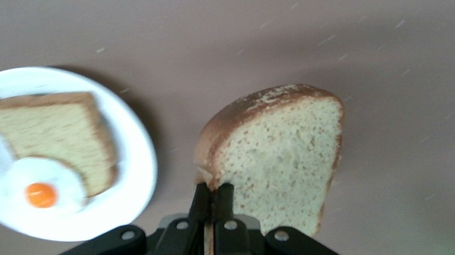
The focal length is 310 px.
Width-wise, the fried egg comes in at 94mm.
